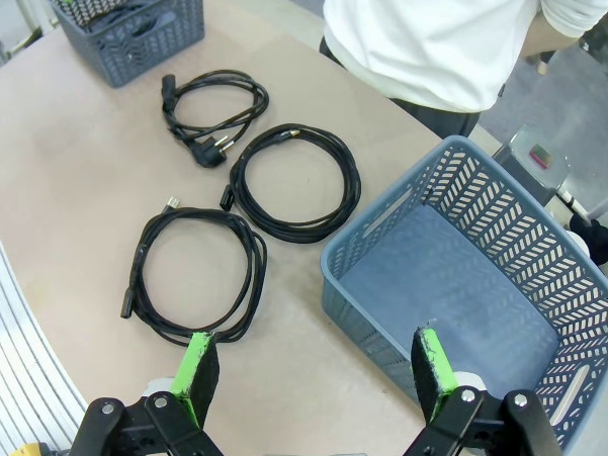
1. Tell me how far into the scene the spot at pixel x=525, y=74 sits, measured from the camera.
Around 206.9 cm.
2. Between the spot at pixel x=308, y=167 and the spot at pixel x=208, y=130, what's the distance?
About 14.6 cm apart.
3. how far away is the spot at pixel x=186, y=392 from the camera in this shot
It's 9.6 cm away.
